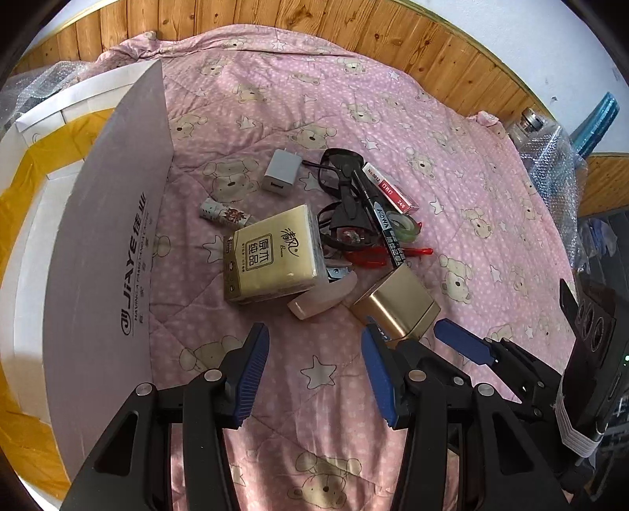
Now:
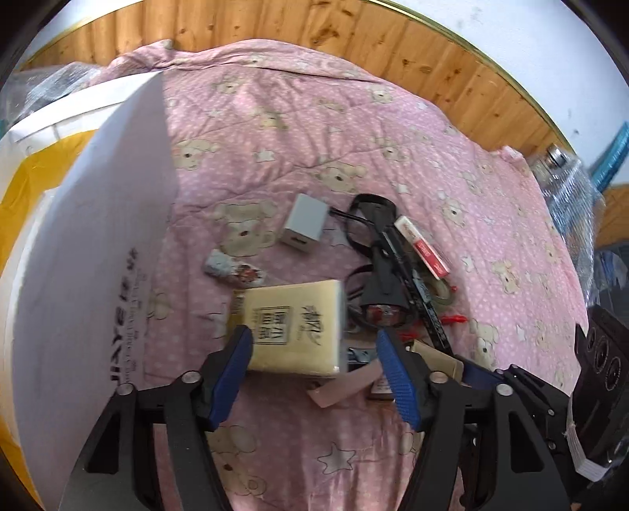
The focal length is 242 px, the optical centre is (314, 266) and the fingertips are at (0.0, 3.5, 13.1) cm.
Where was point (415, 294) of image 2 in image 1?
[377, 221]
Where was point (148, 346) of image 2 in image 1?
[153, 279]
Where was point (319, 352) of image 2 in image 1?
[298, 261]
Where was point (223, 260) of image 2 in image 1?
[214, 205]
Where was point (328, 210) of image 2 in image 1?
[301, 160]
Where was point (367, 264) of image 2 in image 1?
[336, 202]
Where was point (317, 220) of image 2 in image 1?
[292, 168]
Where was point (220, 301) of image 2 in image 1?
[213, 234]
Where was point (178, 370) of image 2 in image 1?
[178, 296]
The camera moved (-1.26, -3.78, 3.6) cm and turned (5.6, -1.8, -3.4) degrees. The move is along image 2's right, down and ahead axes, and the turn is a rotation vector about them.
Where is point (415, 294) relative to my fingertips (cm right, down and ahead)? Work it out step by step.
In image 1: (377, 221)
Lens distortion: too large to triangulate
Depth: about 17.8 cm
Right of the camera: about 8.0 cm
Down from the camera: about 2.2 cm
Offset = (right, down, depth) - fingertips = (8.0, 2.2, 17.8) - (0.0, 3.5, 13.1) = (8.0, -1.3, 4.7) cm
Is that point where the fingertips would close? no
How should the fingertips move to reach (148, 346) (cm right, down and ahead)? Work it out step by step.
In image 1: (153, 279)
Lens distortion: too large to triangulate
Depth: about 13.8 cm
Right of the camera: about -12.0 cm
Down from the camera: about 5.8 cm
Offset = (right, down, depth) - fingertips = (-12.0, 5.8, 13.8) - (0.0, 3.5, 13.1) = (-12.0, 2.3, 0.7) cm
Is that point where the fingertips would close? no
